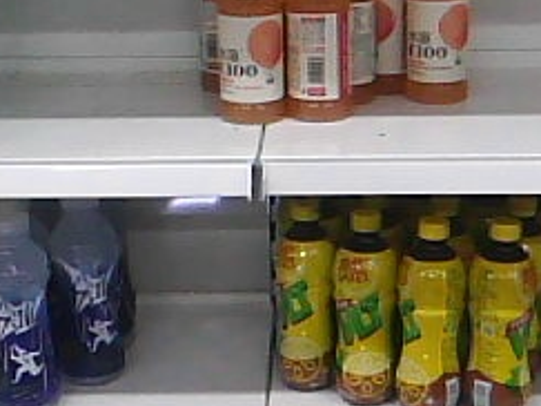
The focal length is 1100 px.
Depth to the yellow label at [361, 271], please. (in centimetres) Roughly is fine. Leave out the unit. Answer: 108
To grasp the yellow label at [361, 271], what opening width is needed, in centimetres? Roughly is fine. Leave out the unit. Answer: 6
